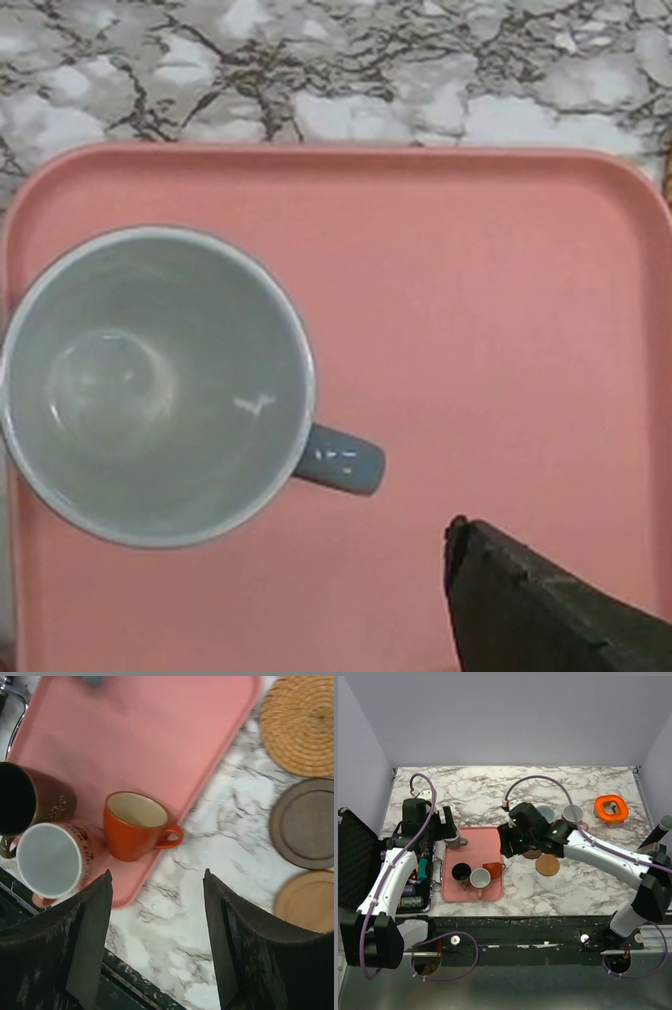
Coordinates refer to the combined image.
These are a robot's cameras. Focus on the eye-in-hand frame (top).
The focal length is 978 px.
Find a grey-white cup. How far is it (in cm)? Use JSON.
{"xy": [152, 384], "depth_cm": 28.9}
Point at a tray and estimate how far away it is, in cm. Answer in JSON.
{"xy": [507, 309], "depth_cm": 31.9}
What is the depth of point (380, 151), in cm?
29.9
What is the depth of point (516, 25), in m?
0.32
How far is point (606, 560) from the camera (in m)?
0.33
